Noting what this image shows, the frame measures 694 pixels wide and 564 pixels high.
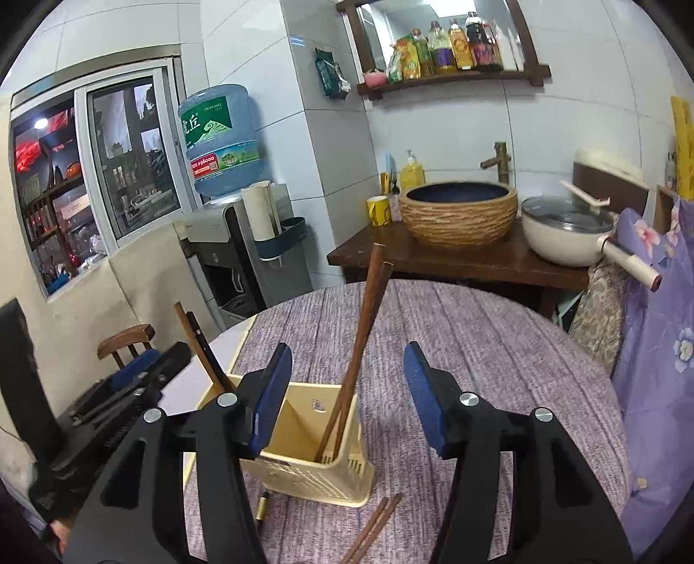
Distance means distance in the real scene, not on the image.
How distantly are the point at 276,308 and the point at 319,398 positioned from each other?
1.431 ft

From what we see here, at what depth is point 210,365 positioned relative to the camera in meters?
0.217

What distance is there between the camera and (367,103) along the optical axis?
3.153ft

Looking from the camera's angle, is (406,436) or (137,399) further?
(406,436)

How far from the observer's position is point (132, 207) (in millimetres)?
740

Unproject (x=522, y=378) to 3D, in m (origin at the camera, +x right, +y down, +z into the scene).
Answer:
(0.253, 0.143, 0.309)

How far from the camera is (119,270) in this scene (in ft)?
2.244

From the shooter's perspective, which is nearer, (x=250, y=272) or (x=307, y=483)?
(x=307, y=483)

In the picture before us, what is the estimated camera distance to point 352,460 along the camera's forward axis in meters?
0.174

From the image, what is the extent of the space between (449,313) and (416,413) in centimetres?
22.5

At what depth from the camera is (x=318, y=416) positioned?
0.726ft

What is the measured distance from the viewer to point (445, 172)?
3.124 feet

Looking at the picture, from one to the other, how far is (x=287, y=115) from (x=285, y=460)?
90.3 centimetres

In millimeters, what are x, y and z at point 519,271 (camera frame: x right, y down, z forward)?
(417, -21, 551)

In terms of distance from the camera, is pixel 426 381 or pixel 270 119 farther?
pixel 270 119

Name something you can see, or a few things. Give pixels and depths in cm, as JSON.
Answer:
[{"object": "purple striped cloth", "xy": [476, 347], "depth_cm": 38.9}]

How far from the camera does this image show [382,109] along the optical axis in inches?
37.17

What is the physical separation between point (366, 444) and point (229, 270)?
850 mm
